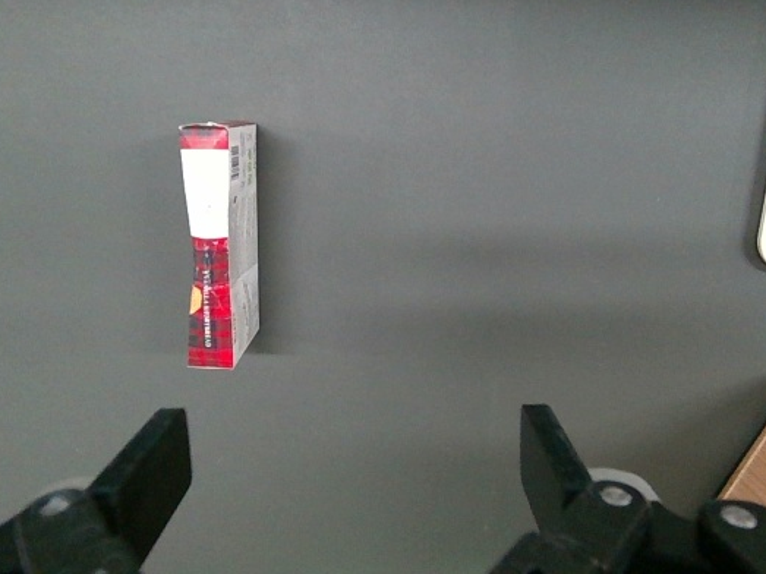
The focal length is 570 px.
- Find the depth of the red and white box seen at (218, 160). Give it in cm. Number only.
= 43.4
